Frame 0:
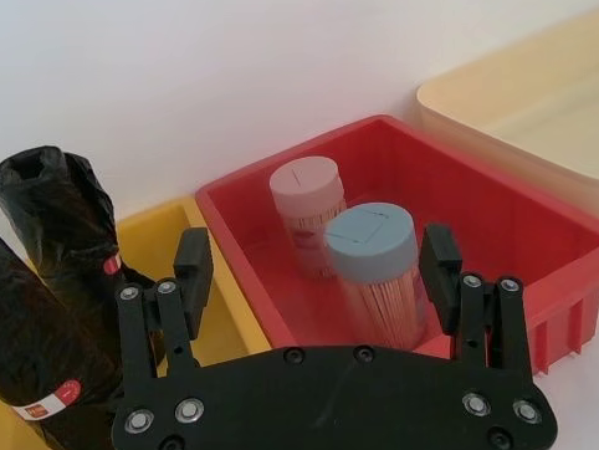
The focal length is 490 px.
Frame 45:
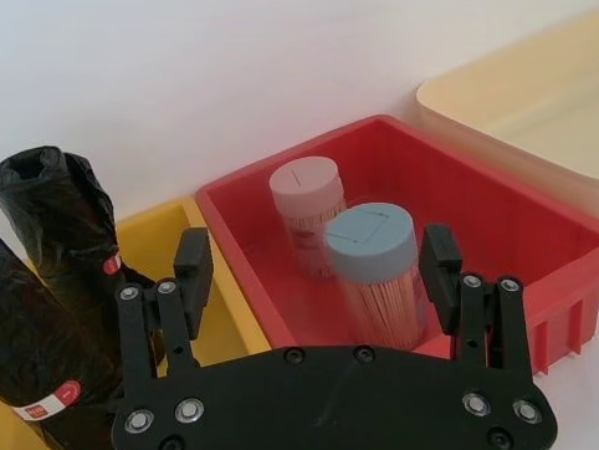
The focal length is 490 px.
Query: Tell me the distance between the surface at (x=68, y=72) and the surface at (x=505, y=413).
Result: 32.3 centimeters.
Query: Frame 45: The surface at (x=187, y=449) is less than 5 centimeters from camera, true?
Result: No.
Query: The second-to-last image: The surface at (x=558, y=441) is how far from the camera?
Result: 25.2 centimeters.
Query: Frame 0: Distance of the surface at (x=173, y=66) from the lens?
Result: 34.9 centimeters.
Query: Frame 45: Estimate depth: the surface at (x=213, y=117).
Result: 37.7 centimeters.
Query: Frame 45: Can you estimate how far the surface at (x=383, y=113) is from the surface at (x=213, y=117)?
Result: 16.4 centimeters.
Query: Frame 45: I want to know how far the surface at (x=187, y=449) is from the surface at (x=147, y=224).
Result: 29.7 centimeters.
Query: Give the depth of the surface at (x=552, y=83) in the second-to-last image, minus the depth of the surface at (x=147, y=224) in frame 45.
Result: 15.0 centimeters.
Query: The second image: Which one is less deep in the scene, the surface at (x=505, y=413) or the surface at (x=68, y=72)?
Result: The surface at (x=505, y=413).
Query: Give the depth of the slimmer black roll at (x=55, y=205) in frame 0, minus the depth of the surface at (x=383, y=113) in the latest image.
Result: -19.3 centimeters.
